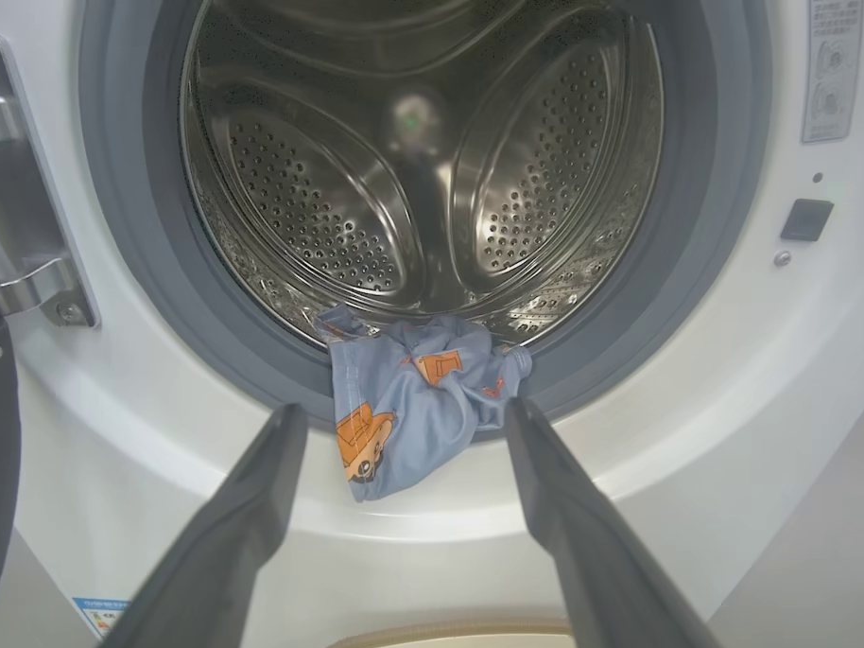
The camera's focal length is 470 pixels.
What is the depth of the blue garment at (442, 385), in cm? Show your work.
Physical size ≈ 13.2 cm
Edges: (336, 406), (531, 369)
Apparent size = √((531 − 336)² + (406 − 369)²) = 198 px
Distance = focal length × physical size ÷ apparent size = 470 × 13.2 ÷ 198 = 31.3 cm
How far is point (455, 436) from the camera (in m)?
0.288
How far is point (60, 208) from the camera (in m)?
0.225
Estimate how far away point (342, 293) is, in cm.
63.0
